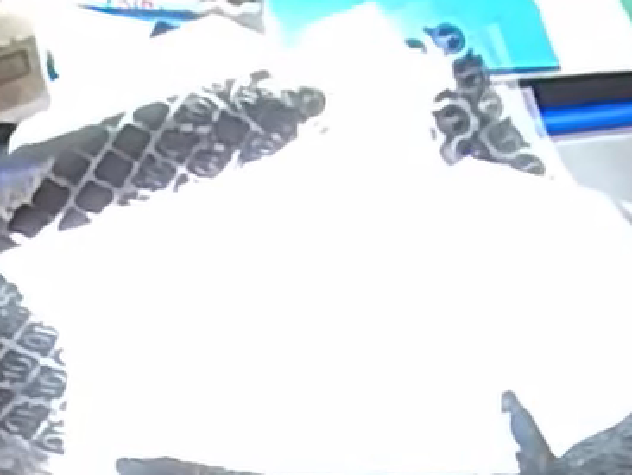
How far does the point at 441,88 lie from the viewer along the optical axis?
77.4 cm

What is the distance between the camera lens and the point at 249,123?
2.427 ft

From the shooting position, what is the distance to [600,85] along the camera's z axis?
2.694ft

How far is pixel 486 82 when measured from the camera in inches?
30.87

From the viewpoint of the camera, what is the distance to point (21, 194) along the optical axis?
2.310 ft

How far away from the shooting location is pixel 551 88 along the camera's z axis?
0.810 meters
